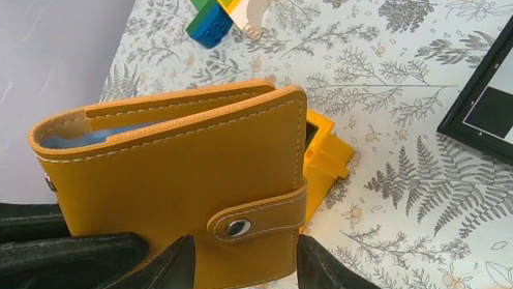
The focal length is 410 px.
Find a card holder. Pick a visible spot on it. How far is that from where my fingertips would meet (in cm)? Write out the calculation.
Where the fingertips would meet: pixel (244, 246), depth ≈ 14.9 cm
Card holder: pixel (203, 163), depth ≈ 12.4 cm
Forward = object depth − fingertip depth = 12.4 − 14.9 = -2.5 cm
Right of the fingertips ≈ -1.2 cm
Down from the fingertips ≈ -2.9 cm
Total distance = √(forward² + right² + down²) = √((-2.5)² + (-1.2)² + (-2.9)²) = 4.0 cm
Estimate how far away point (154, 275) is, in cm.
10.4
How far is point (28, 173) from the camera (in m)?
0.766
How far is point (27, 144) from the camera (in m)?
0.750
